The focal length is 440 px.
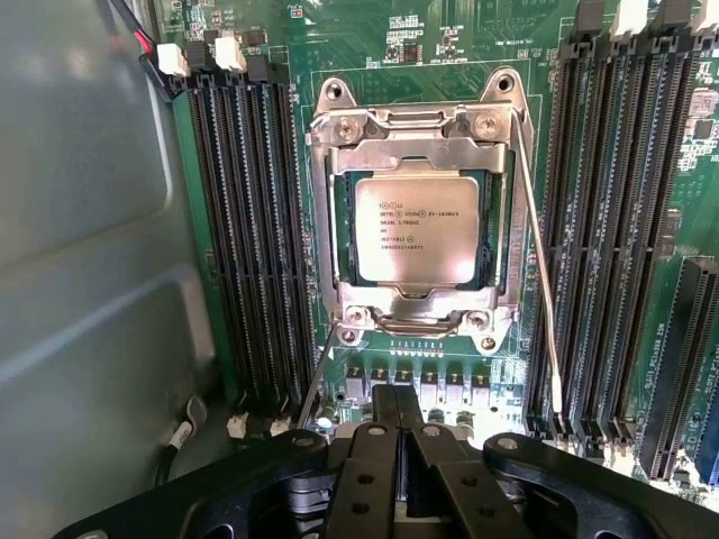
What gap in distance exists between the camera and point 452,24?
0.456 ft

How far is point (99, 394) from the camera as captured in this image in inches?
5.60

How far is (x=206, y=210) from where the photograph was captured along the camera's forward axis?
17.4cm

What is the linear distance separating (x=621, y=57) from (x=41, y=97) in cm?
16.2

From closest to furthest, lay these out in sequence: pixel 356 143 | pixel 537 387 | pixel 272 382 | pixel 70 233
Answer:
pixel 70 233 < pixel 356 143 < pixel 537 387 < pixel 272 382

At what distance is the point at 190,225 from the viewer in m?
0.183

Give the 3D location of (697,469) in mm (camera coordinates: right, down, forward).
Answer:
(138, 80, 179)

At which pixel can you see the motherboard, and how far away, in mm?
(449, 46), 142 mm

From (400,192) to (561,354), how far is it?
0.285 ft

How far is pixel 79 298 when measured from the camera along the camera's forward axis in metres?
0.131

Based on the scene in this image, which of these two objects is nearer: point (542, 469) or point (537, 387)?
point (542, 469)

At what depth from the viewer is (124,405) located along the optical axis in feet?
0.506

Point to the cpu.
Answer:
(416, 229)

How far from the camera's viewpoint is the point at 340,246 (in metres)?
0.169

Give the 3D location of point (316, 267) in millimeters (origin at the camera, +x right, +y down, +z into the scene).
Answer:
(-17, -3, 179)

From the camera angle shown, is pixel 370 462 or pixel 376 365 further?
pixel 376 365

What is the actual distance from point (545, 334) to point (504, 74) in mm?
93

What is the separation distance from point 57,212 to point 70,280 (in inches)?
0.77

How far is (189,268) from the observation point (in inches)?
7.36
